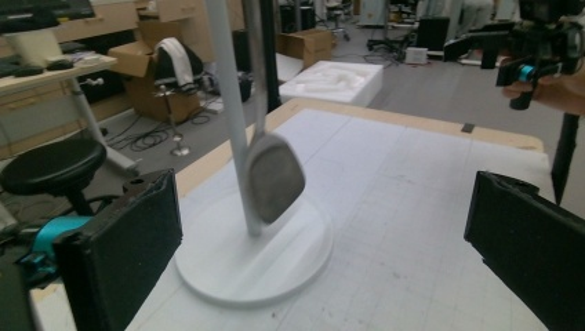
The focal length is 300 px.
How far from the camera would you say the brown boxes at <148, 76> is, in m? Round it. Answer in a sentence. The brown boxes at <148, 76> appears at a camera distance of 2.25 m.
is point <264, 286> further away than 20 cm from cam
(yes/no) yes
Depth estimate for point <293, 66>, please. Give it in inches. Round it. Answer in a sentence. Point <293, 66> is at a depth of 114 in.
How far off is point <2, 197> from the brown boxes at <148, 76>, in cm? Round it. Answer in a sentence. In the real scene, the brown boxes at <148, 76> and point <2, 197> are separated by 117 cm, point to point.
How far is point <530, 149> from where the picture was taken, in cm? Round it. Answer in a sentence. Point <530, 149> has a depth from the camera of 57 cm.
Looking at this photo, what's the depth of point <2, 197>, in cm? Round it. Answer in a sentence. From where the picture was taken, point <2, 197> is about 170 cm away.
